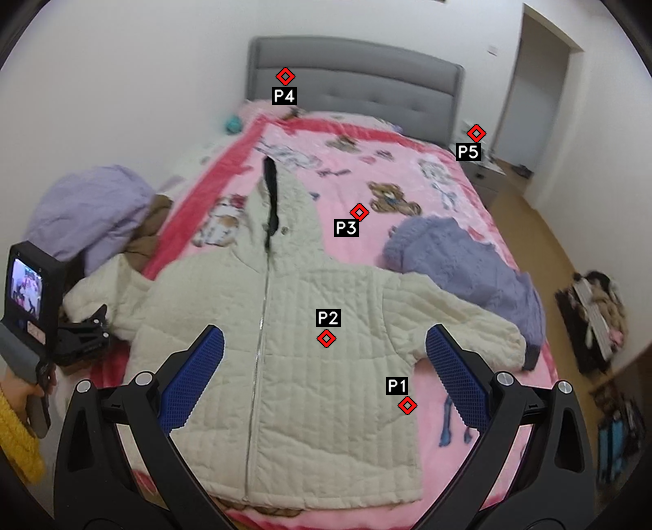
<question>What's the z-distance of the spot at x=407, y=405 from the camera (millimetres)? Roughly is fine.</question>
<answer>roughly 356 mm</answer>
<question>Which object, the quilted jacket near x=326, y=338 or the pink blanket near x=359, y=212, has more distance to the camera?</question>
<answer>the pink blanket</answer>
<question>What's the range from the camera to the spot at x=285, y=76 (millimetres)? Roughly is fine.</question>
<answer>roughly 1429 mm</answer>
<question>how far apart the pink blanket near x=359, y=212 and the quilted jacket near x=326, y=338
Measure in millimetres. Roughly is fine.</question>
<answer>roughly 472 mm</answer>
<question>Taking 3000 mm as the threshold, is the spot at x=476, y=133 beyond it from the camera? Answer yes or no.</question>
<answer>no</answer>
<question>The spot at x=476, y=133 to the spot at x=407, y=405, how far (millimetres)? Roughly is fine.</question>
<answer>roughly 2150 mm</answer>
